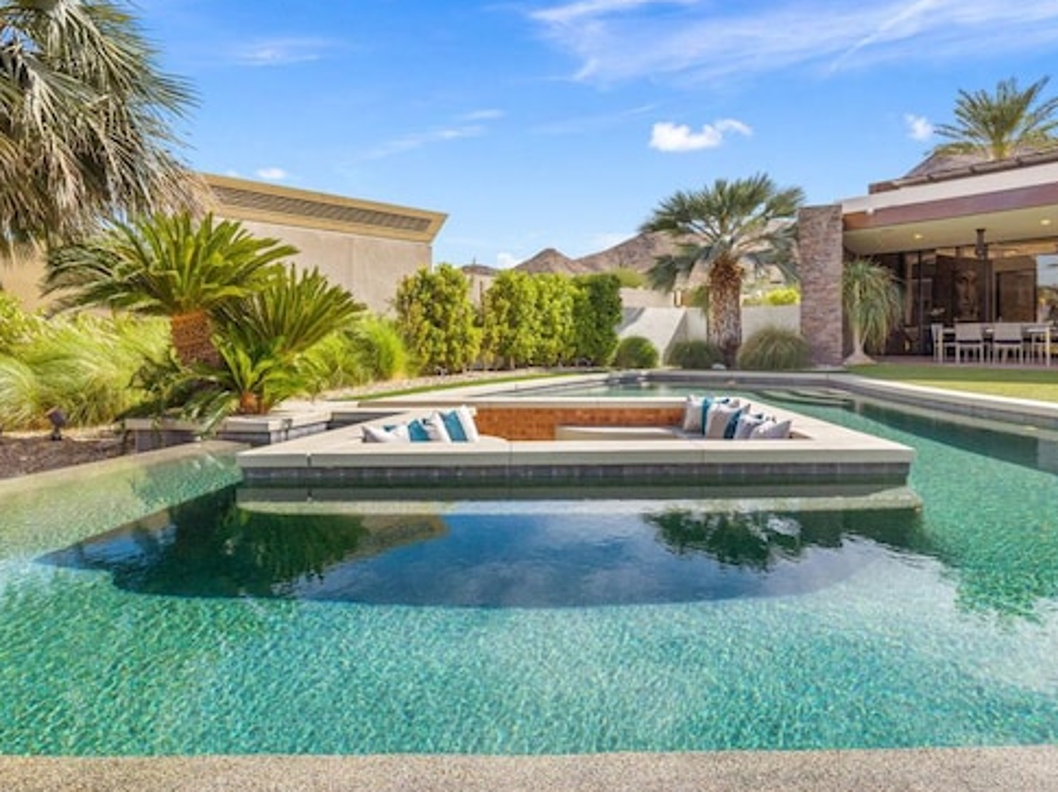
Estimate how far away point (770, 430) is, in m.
6.660
